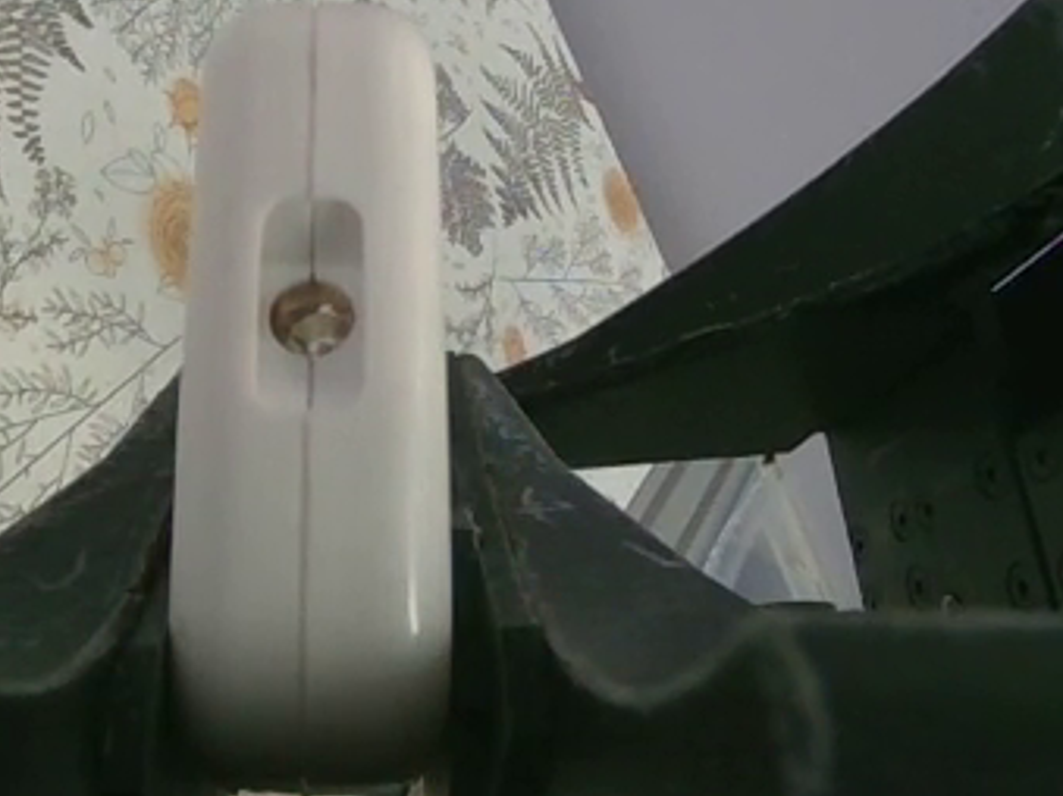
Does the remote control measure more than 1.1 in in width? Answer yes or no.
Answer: No.
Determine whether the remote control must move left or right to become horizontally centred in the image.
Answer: Right.
